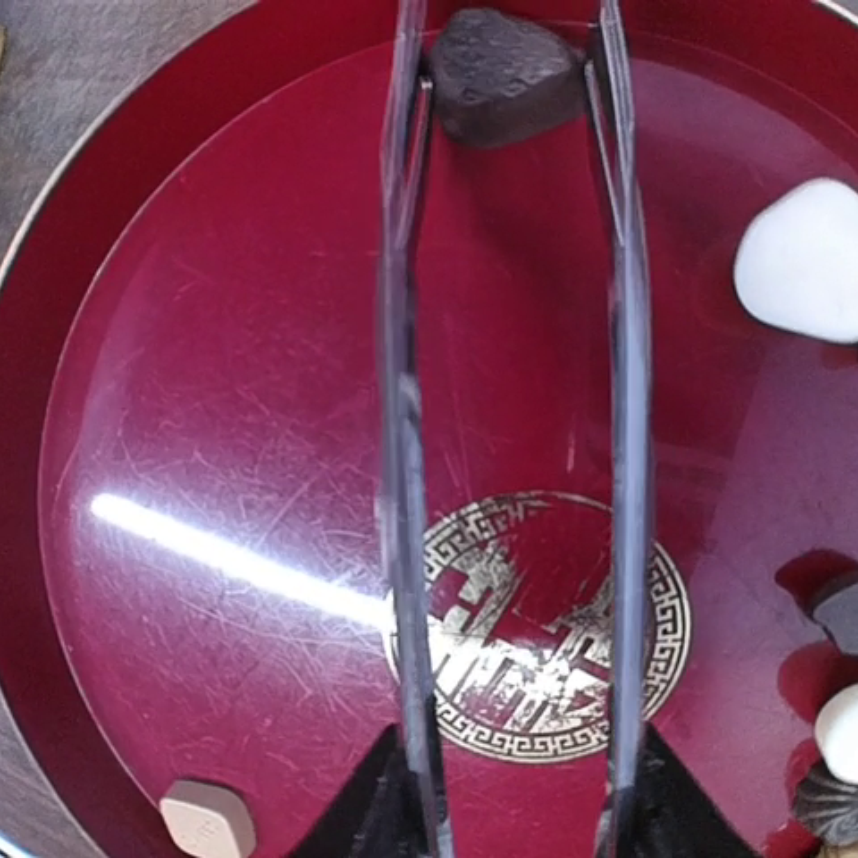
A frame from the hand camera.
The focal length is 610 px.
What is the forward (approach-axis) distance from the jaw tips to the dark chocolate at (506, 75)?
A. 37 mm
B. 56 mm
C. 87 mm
B. 56 mm

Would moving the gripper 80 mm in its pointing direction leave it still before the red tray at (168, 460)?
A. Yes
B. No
B. No

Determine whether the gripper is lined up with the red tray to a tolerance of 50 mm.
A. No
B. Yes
A. No

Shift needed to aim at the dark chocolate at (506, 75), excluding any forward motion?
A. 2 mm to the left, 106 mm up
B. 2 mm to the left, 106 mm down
A. 2 mm to the left, 106 mm up

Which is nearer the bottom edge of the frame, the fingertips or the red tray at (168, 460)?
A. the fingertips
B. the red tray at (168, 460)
A. the fingertips

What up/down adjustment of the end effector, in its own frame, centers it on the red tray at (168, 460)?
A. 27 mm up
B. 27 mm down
A. 27 mm up

